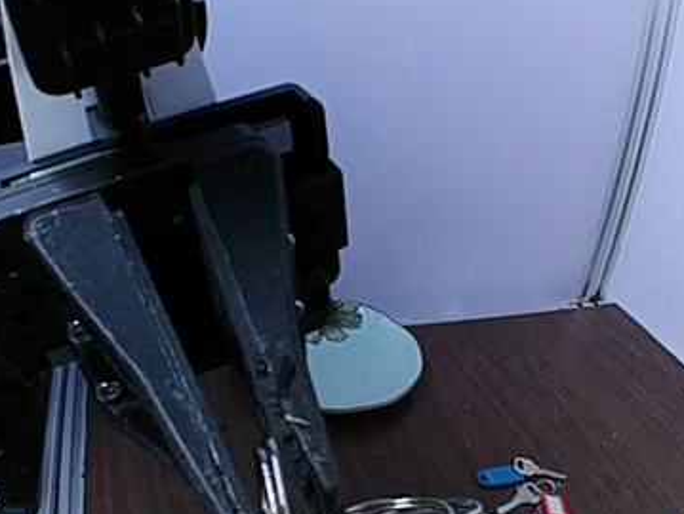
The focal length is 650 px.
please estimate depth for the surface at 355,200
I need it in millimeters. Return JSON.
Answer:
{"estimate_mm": 755}
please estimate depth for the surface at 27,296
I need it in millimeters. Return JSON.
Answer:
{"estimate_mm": 144}
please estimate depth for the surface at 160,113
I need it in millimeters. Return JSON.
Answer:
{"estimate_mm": 155}
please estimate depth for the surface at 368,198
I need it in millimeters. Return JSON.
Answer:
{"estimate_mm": 759}
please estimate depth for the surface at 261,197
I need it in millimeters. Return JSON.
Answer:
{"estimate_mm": 133}
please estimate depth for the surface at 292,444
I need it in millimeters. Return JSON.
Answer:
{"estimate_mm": 107}
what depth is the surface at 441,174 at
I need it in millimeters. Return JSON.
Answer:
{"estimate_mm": 774}
